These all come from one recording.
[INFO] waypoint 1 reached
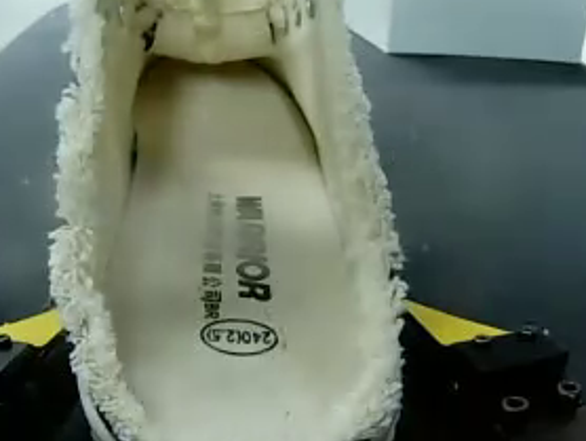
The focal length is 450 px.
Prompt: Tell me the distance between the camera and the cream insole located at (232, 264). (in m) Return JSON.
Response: {"estimate_m": 0.123}

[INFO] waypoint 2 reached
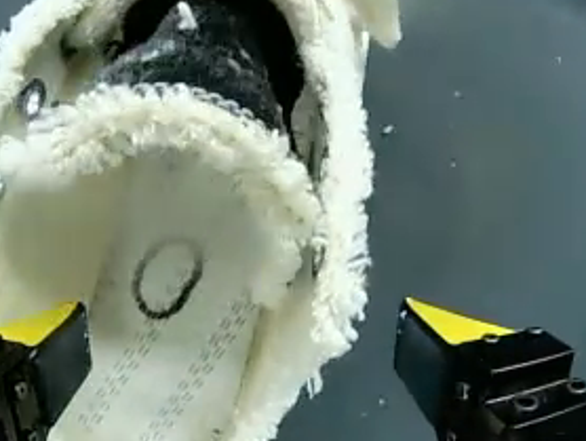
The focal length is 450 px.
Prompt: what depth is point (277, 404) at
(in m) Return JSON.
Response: {"estimate_m": 0.106}

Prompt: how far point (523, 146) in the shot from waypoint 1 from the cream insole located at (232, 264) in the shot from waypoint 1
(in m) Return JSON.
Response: {"estimate_m": 0.212}

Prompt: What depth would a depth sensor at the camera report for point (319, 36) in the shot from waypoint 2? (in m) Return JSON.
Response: {"estimate_m": 0.089}

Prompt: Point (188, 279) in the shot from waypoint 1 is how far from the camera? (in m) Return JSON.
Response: {"estimate_m": 0.115}

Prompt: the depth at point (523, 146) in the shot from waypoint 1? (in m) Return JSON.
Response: {"estimate_m": 0.250}

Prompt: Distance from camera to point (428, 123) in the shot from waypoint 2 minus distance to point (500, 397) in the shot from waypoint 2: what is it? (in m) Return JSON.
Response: {"estimate_m": 0.115}

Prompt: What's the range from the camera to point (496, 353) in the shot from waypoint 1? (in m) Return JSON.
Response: {"estimate_m": 0.077}

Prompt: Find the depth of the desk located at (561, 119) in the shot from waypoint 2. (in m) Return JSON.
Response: {"estimate_m": 0.208}

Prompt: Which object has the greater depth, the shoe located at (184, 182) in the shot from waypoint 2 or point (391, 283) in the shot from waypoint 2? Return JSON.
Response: {"estimate": "point (391, 283) in the shot from waypoint 2"}

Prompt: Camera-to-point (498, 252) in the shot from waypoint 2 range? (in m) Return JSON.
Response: {"estimate_m": 0.201}

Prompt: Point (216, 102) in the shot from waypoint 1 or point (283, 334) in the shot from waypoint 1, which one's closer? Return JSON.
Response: {"estimate": "point (283, 334) in the shot from waypoint 1"}

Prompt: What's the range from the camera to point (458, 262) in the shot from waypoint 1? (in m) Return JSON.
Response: {"estimate_m": 0.166}

